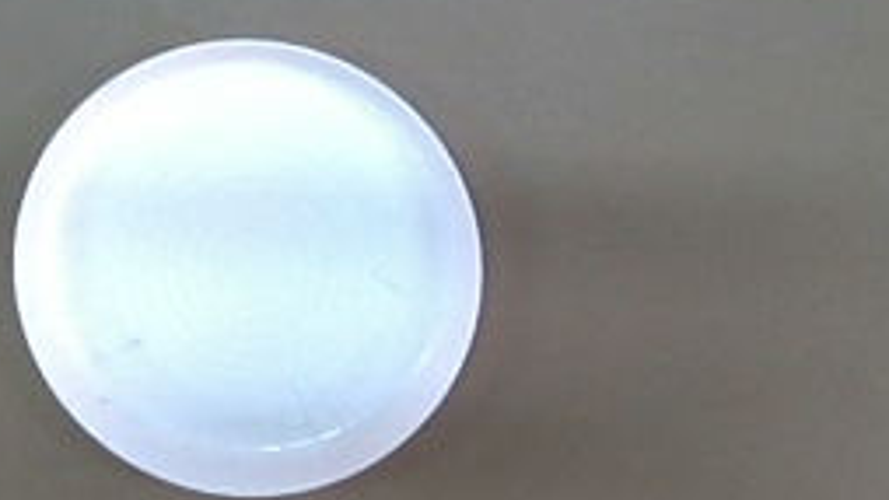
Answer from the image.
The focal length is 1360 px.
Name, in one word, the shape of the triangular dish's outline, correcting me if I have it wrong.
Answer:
Round
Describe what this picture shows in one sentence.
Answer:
A round, shiny white dish with a slight bluish tint sits on a plain grayish-brown surface.
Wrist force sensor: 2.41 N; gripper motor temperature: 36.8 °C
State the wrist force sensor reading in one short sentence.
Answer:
The wrist force sensor reads 2.41 N.
Any idea how wide the white plate near x=250, y=263 is, in inches?
Answer:
7 inches
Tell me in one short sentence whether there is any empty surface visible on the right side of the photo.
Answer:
Yes, the right side shows empty surface.
